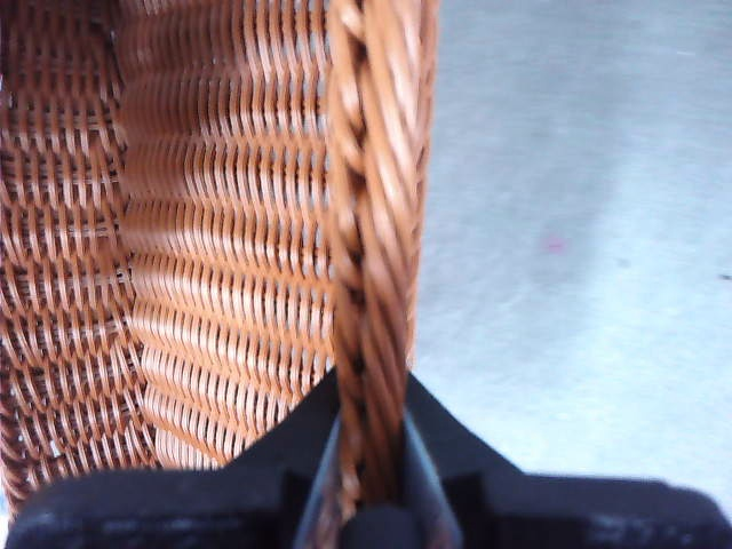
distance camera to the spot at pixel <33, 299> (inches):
8.9
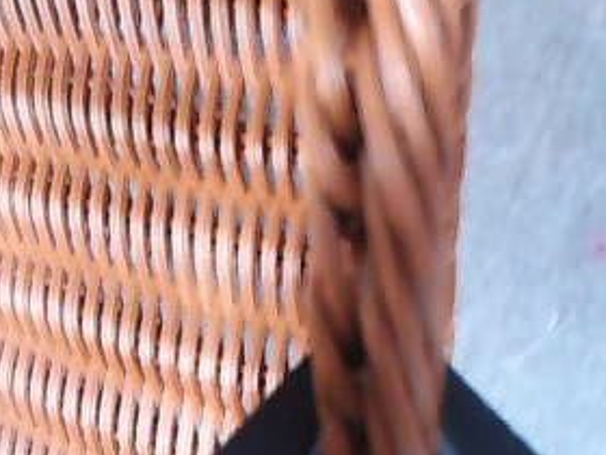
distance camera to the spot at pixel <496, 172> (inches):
11.6
